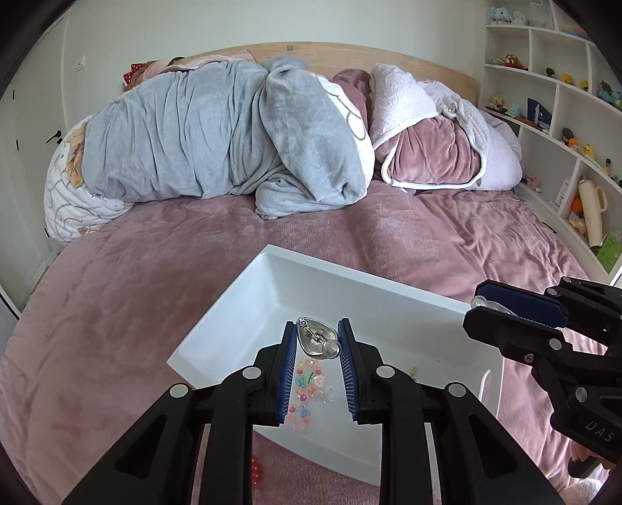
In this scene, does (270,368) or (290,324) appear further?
(290,324)

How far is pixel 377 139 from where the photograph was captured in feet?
1.84

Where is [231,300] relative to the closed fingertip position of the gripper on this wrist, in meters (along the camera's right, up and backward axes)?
(-0.091, -0.001, -0.124)

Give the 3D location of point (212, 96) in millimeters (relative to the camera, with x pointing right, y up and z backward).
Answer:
(-266, 450, -466)

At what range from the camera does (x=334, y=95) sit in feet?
1.39

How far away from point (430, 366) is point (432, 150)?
24.43 inches

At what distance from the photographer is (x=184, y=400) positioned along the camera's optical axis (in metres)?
0.06

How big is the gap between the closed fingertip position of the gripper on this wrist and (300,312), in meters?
0.21

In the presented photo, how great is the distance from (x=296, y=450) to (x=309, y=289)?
0.622ft

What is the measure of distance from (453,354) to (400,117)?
590 millimetres

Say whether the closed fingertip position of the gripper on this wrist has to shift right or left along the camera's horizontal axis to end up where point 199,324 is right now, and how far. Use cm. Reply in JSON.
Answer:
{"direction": "left", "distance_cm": 11.3}

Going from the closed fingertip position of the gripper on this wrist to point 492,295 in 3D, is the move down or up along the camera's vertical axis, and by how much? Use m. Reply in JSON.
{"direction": "up", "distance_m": 0.020}

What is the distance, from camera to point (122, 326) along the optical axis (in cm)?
31.3

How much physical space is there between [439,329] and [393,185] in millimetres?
513

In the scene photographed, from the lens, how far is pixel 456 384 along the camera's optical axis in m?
0.07

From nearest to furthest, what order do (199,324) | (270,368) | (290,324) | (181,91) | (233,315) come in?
(270,368), (290,324), (199,324), (233,315), (181,91)

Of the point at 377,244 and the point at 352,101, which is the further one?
the point at 352,101

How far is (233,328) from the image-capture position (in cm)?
26.5

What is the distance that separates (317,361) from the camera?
10.96 inches

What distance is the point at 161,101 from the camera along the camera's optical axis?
1.429 feet

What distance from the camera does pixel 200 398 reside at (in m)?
0.07

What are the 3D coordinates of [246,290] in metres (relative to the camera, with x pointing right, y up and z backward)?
(-0.079, -0.026, -0.274)

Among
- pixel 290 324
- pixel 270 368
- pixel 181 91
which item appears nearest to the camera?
pixel 270 368

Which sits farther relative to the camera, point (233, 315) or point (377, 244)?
point (377, 244)

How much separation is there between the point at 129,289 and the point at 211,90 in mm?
532

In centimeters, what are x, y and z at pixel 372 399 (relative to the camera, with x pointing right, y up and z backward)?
(2.0, -4.4, -6.9)

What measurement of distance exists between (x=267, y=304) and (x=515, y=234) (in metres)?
0.75
